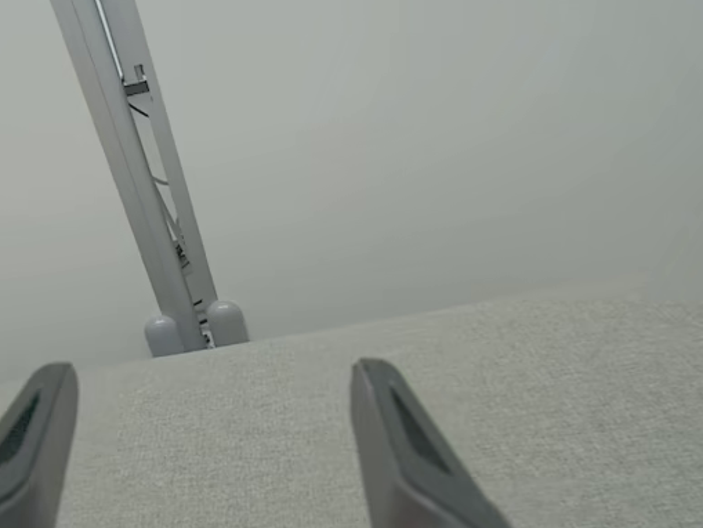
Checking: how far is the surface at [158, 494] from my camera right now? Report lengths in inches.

12.4 inches

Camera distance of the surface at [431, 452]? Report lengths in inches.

3.6 inches

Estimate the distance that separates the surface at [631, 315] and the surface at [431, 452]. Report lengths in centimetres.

35.6 centimetres

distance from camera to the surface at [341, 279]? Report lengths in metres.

0.726 metres

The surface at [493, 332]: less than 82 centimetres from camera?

yes

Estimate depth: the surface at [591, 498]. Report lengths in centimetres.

29.7 centimetres

